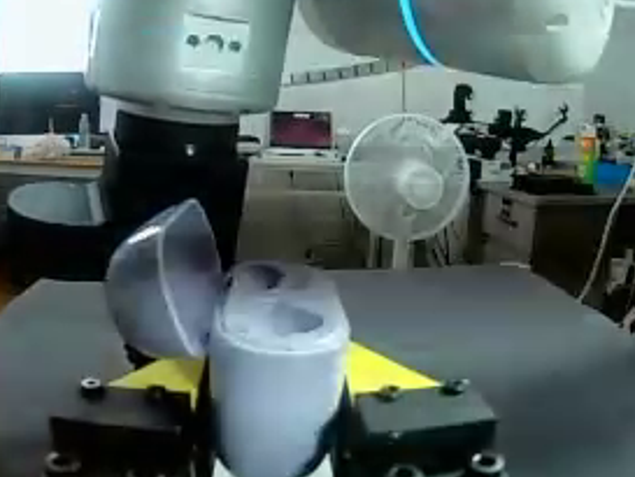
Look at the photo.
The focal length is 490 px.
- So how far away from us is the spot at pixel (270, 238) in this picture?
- 251.3 cm.
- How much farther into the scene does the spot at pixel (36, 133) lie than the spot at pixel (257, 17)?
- 204.0 cm.
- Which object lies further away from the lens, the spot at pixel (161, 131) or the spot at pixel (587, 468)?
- The spot at pixel (587, 468).
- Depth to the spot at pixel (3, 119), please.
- 217.7 cm.
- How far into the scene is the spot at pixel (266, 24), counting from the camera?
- 19.0 cm.
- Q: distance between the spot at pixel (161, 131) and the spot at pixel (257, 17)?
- 6.5 cm.
